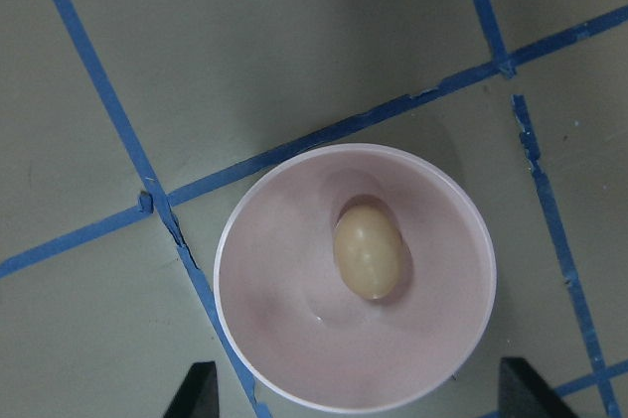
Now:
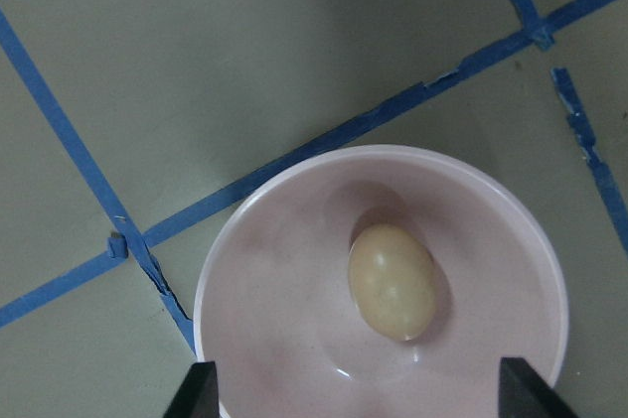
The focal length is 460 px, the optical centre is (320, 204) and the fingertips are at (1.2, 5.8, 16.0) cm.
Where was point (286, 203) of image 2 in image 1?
[291, 182]
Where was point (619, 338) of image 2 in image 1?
[542, 314]
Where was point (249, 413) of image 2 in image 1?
[247, 342]
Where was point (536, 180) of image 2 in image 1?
[490, 182]
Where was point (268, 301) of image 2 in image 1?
[267, 259]
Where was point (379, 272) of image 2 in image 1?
[358, 243]
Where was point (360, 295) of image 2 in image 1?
[341, 260]
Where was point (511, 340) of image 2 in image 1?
[454, 306]
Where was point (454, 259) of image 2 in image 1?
[418, 239]
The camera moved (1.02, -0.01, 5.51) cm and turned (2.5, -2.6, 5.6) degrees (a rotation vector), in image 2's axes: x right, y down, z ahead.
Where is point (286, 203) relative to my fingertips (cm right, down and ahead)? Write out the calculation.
In image 1: (291, 182)
Lens distortion: small
Without the rotation = (291, 182) rotated by (-2.5, 2.6, -5.6) degrees = (311, 204)
Parallax in x = 311 − 286 = 25 px
Pixels from centre = 311 − 320 = -9 px
Depth = (focal length × move right − pixels from centre × move ahead) / parallax = (460 × 1.02 − (-9) × 5.51) / 25 = (469.2 − (-49.59)) / 25 = 518.79 / 25 = 20.8 cm
Right of the camera = (x − centre x) × depth / focal length = (286 − 320) × 20.8 / 460 = -1.5 cm
Down from the camera = (y − centre y) × depth / focal length = (203 − 204) × 20.8 / 460 = 0.0 cm
From the fingertips = (right, down, depth) − fingertips = (-1.5, 0.0, 20.8) − (1.2, 5.8, 16.0) = (-2.7, -5.8, 4.8) cm
Between the fingers? no
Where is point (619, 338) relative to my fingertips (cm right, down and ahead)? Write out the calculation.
In image 1: (542, 314)
Lens distortion: small
Without the rotation = (542, 314) rotated by (-2.5, 2.6, -5.6) degrees = (582, 314)
Parallax in x = 582 − 619 = -37 px
Pixels from centre = 582 − 320 = 262 px
Depth = (focal length × move right − pixels from centre × move ahead) / parallax = (460 × 1.02 − 262 × 5.51) / (-37) = (469.2 − 1443.62) / (-37) = -974.42 / (-37) = 26.3 cm
Right of the camera = (x − centre x) × depth / focal length = (619 − 320) × 26.3 / 460 = 17.1 cm
Down from the camera = (y − centre y) × depth / focal length = (338 − 204) × 26.3 / 460 = 7.7 cm
From the fingertips = (right, down, depth) − fingertips = (17.1, 7.7, 26.3) − (1.2, 5.8, 16.0) = (15.9, 1.9, 10.3) cm
Between the fingers? no
